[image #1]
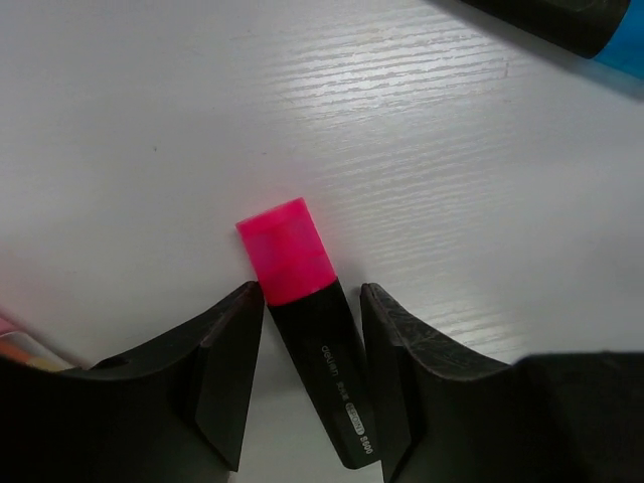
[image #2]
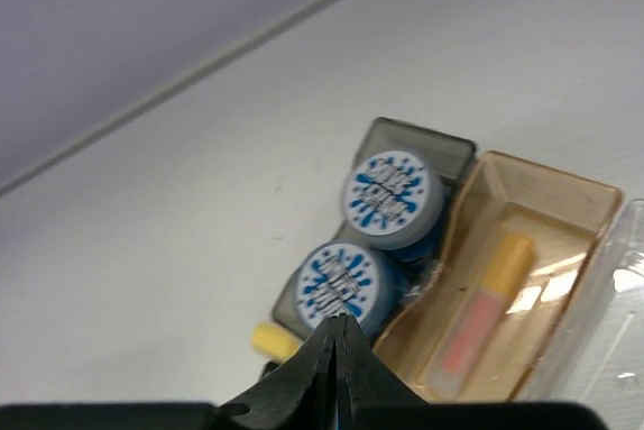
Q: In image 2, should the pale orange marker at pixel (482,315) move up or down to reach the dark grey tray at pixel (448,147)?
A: up
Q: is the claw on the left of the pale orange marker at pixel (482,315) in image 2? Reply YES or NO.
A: YES.
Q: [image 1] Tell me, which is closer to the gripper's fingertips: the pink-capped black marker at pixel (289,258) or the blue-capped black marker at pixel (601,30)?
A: pink-capped black marker
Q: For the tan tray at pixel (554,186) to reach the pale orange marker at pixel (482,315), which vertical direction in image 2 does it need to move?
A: down
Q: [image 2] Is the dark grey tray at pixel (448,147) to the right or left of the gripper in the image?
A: right
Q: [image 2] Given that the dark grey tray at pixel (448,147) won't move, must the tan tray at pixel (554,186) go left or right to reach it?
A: left
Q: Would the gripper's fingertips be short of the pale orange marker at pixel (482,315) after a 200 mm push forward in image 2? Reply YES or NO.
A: NO.
